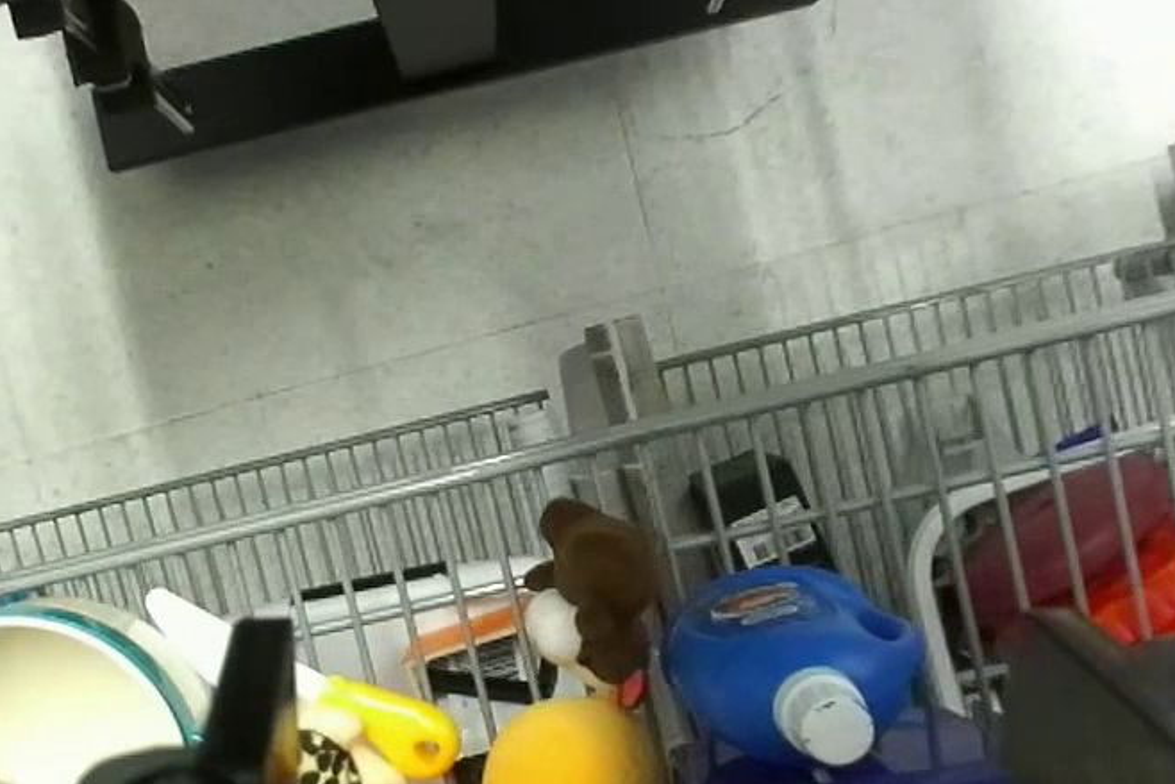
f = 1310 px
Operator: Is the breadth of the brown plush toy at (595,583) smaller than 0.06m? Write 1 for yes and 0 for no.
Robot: 1
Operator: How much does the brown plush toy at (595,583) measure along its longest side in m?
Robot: The physical length of the brown plush toy at (595,583) comes to roughly 0.059m.
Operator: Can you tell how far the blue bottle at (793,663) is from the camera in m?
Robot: The distance between the lens and the blue bottle at (793,663) is 0.390m.
